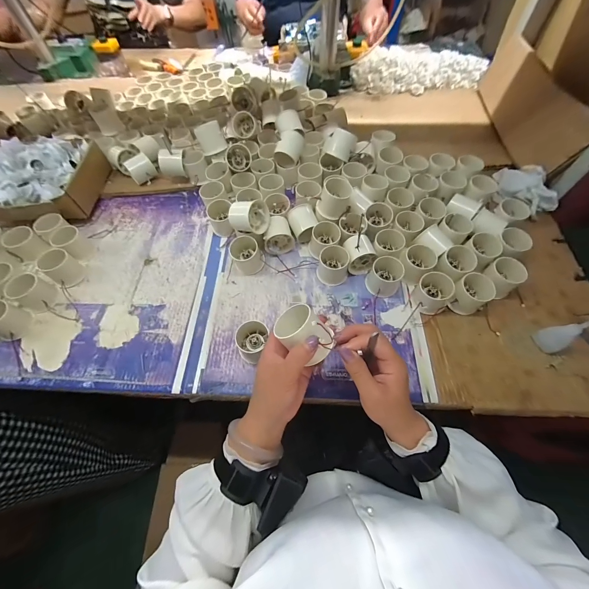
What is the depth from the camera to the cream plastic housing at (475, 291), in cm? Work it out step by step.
Edge pixels: (450, 310), (490, 279)
Actual size across the view ~ 8.3 cm
Size in the image = sqrt((490 - 450)**2 + (310 - 279)**2) = 51 px
Focal length ~ 270 px
Distance = focal length * actual size / size in the image = 270 * 8.3 / 51 = 43.9 cm
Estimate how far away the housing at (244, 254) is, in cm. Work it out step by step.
Edge pixels: (246, 234), (246, 275)
Actual size across the view ~ 7.6 cm
Size in the image = 275 - 234 = 41 px
Distance = focal length * actual size / size in the image = 270 * 7.6 / 41 = 50.0 cm
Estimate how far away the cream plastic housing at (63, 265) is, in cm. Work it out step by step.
Edge pixels: (43, 253), (80, 282)
Actual size across the view ~ 8.6 cm
Size in the image = sqrt((80 - 43)**2 + (282 - 253)**2) = 47 px
Distance = focal length * actual size / size in the image = 270 * 8.6 / 47 = 49.4 cm
